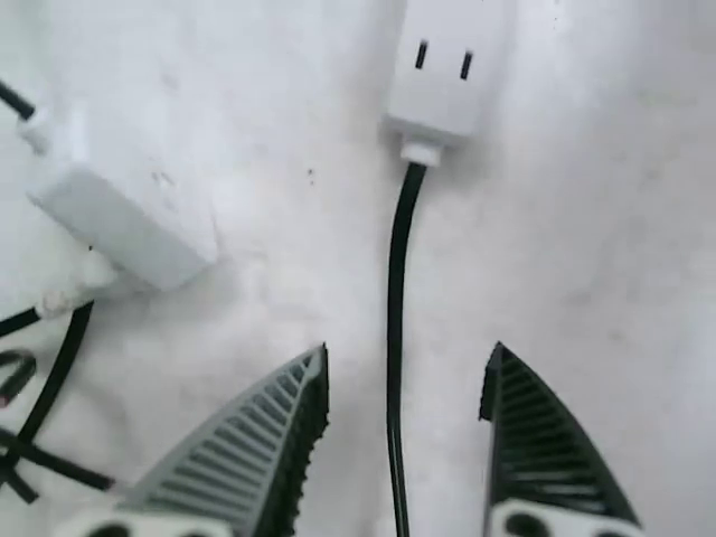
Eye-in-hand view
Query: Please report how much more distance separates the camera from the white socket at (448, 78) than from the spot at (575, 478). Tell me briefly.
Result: by 54 mm
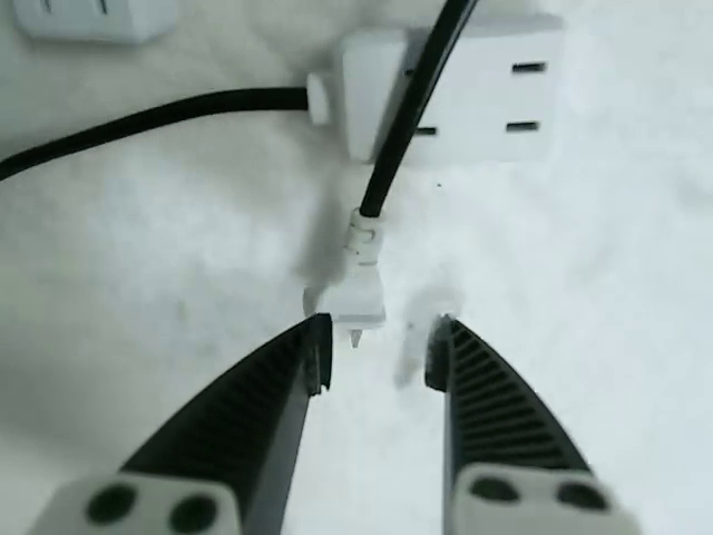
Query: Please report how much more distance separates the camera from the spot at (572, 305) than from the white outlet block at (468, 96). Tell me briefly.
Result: by 48 mm
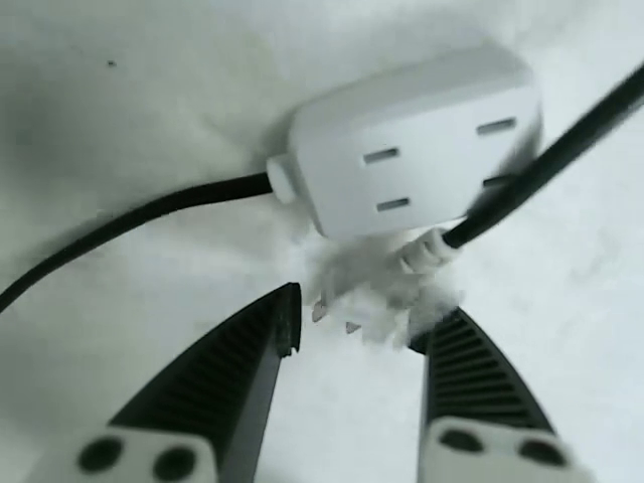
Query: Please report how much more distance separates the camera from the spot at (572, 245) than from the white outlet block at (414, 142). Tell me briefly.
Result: by 37 mm
